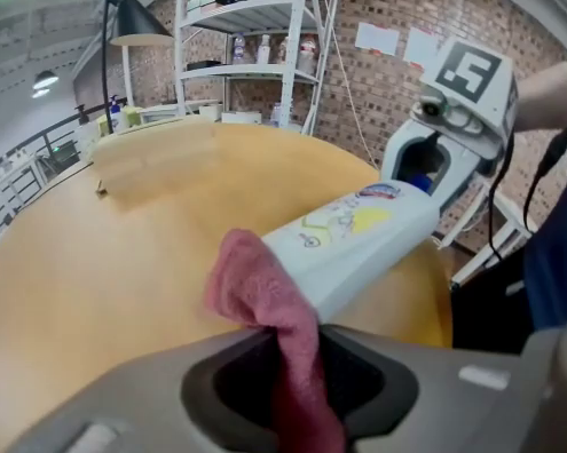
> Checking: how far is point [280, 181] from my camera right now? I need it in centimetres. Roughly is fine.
approximately 30 cm
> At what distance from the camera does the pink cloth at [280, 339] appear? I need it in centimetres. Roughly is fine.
approximately 9 cm
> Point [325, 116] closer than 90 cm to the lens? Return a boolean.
false
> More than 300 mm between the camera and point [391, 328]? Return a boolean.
false
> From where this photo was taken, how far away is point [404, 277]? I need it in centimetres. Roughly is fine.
approximately 17 cm
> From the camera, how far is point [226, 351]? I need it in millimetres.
approximately 64 mm
